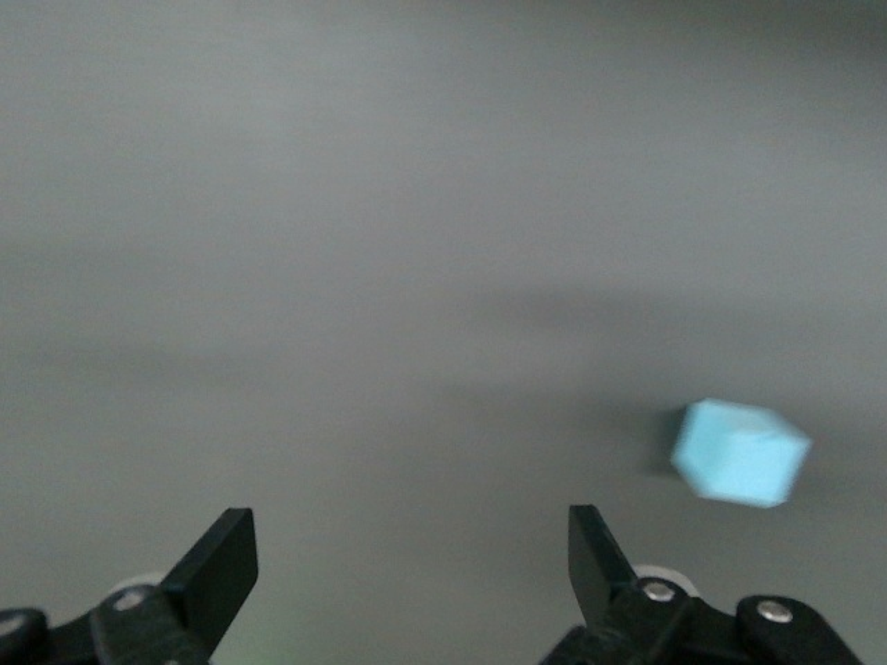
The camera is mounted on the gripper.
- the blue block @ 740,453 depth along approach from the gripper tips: 23.9 cm
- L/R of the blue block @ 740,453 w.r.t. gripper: right
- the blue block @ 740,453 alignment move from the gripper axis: right 23.3 cm / down 4.6 cm
